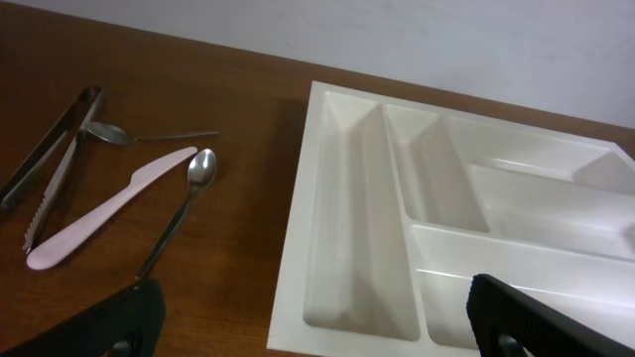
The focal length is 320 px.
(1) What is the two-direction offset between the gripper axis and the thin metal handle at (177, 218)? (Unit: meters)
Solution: 0.123 meters left, 0.081 meters down
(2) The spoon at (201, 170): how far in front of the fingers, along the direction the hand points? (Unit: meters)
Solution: 0.209 meters
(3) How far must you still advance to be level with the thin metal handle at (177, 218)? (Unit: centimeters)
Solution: 16.4 centimeters
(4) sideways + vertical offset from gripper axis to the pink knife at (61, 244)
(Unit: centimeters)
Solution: 18.9 centimeters left, 7.4 centimeters down
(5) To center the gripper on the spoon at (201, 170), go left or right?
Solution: left
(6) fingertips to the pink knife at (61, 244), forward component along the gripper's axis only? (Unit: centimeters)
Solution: 11.8 centimeters
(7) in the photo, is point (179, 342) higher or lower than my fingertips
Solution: lower
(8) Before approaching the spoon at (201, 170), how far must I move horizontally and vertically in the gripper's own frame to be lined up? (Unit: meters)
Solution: 0.112 meters left, 0.055 meters down
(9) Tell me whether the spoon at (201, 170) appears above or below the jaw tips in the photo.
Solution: above
